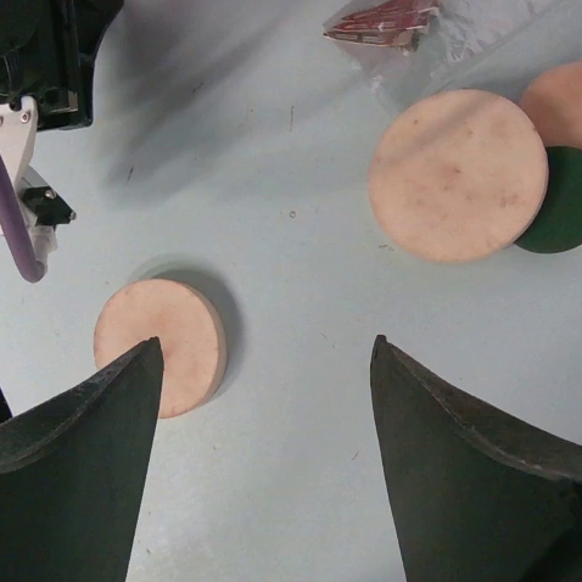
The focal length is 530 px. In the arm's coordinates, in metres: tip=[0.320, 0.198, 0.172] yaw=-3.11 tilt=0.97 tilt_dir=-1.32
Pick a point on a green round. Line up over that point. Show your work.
Green round: pixel (575, 213)
Spot straight below the gripper: (349, 332)
Gap right in the picture ≈ 0.112 m
Gap up in the picture ≈ 0.058 m
Picture right, in the arm's axes = (cos(yaw), sin(yaw)) = (cos(-3.11), sin(-3.11)) = (-1.000, -0.032)
Picture up, in the arm's axes = (-sin(yaw), cos(yaw)) = (0.032, -1.000)
Move = gap right × picture right + gap up × picture up = 0.112 × (-1.000, -0.032) + 0.058 × (0.032, -1.000) = (-0.110, -0.062) m
New position = tip + move = (0.320, 0.198) + (-0.110, -0.062) = (0.210, 0.136) m
Distance to move = √((-0.110)² + (-0.062)²) = 0.126 m
Already lined up (within 0.02 m)? 0.126 ≥ 0.02, so no
